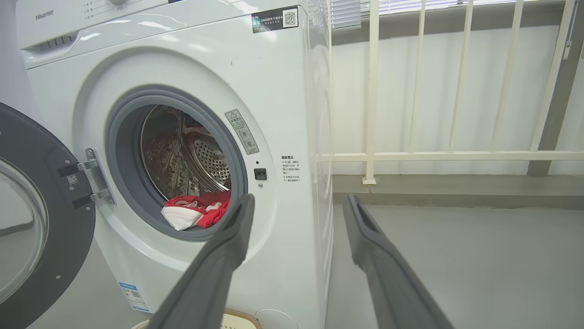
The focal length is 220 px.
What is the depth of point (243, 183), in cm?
40.7
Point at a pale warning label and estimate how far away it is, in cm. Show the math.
Pixel: (234, 117)
Edge pixels: (231, 111), (254, 152)
Size in the image = sqrt((254 - 231)^2 + (152 - 111)^2) = 47 px
Real size: about 7.8 cm
Distance from the camera = focal length * real size / size in the image = 220 * 7.8 / 47 = 36.5 cm
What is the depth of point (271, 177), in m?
0.388
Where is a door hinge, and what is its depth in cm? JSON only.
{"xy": [92, 165], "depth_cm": 46.5}
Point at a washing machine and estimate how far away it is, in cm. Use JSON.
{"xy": [179, 85], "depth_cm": 36.8}
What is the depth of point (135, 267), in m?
0.550
